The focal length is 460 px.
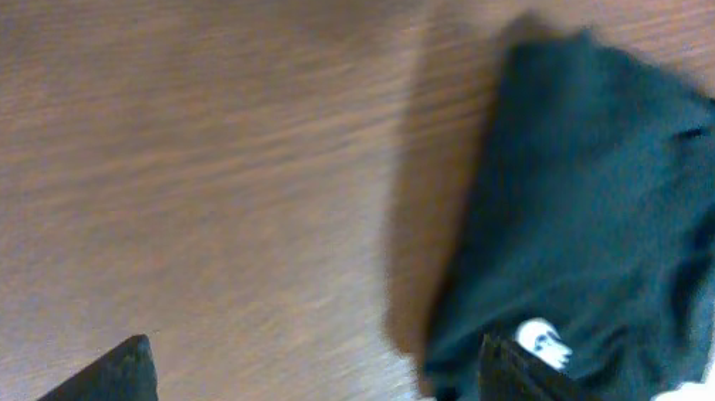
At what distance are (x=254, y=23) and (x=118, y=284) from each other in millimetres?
123

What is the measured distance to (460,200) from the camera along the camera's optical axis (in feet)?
0.774

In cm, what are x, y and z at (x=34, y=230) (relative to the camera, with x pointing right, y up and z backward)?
(-12.6, -1.2, -16.9)

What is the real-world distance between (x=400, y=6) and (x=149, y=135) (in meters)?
0.127

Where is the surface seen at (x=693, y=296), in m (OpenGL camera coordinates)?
(0.175, -0.051, -0.255)

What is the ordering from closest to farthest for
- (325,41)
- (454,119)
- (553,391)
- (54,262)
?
(553,391) < (54,262) < (325,41) < (454,119)

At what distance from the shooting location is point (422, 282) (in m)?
0.233

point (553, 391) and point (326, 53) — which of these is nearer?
point (553, 391)

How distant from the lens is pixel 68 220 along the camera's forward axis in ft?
0.569

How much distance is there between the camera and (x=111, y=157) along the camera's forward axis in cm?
17.7

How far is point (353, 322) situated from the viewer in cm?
22.2

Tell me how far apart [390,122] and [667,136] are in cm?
13.3

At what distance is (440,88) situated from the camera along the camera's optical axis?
8.89 inches

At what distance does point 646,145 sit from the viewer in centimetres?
22.5

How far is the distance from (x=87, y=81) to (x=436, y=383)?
20.7 cm

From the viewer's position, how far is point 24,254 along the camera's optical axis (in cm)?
16.9

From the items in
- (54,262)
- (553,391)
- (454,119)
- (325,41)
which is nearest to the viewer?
(553,391)

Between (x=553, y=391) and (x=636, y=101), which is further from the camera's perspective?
(x=636, y=101)

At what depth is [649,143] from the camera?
22.5 cm

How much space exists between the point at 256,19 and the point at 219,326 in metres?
0.134

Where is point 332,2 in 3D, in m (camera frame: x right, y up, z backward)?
(-0.011, 0.088, -0.203)

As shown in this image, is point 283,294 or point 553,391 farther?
point 283,294

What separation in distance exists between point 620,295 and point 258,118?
0.644 feet
